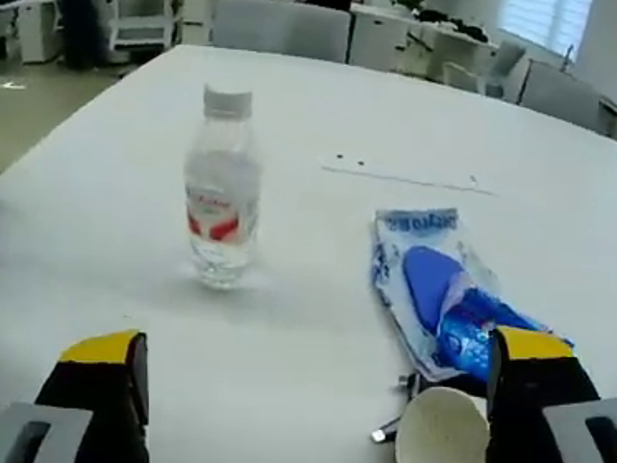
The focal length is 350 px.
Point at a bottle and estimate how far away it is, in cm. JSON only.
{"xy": [220, 169], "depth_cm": 22.2}
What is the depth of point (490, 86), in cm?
235.7
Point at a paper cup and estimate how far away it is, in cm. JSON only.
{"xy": [442, 437], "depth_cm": 15.4}
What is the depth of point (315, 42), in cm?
107.7
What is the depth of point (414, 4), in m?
3.210
